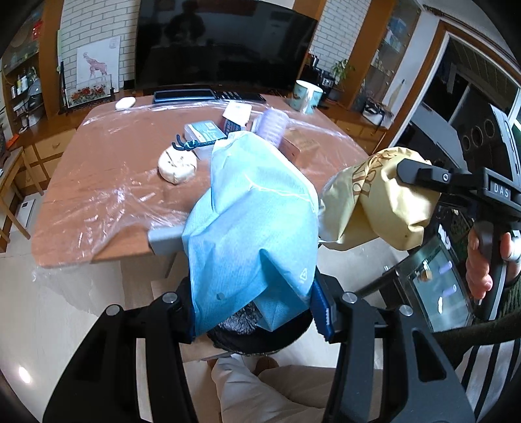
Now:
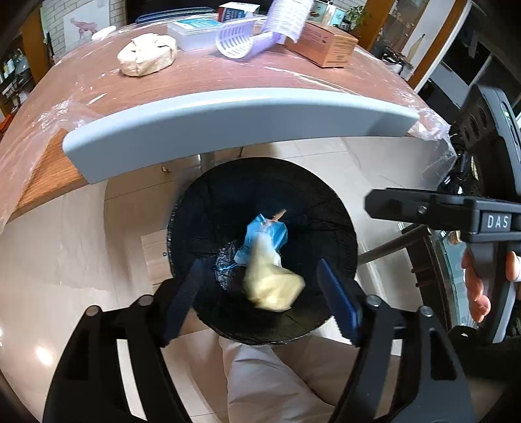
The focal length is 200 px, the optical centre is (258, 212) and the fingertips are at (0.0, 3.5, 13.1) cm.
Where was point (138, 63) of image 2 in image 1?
[176, 177]
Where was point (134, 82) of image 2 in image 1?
[172, 188]
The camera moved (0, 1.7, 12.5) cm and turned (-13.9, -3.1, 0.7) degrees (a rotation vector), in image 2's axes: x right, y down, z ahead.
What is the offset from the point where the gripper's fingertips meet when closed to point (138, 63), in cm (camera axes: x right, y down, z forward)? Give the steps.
Same point in image 1: (176, 177)
Lens distortion: too large to triangulate
Depth by eye: about 10.4 cm
Right of the camera: about -9.6 cm
Down from the camera: about -12.0 cm
Offset = (right, down, depth) - fingertips = (-9.6, -12.0, 10.4) - (0.0, 3.5, 13.1) = (-9.6, -15.5, -2.7) cm
If I closed now, would that point be between the fingertips? no
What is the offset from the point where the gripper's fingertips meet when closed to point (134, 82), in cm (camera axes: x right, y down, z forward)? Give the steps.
Same point in image 1: (172, 188)
Lens distortion: too large to triangulate
Depth by eye: about 11.3 cm
Right of the camera: about -10.1 cm
Down from the camera: about -10.6 cm
Offset = (right, down, depth) - fingertips = (-10.1, -10.6, 11.3) - (0.0, 3.5, 13.1) = (-10.1, -14.1, -1.8) cm
If I closed now, would that point be between the fingertips? no
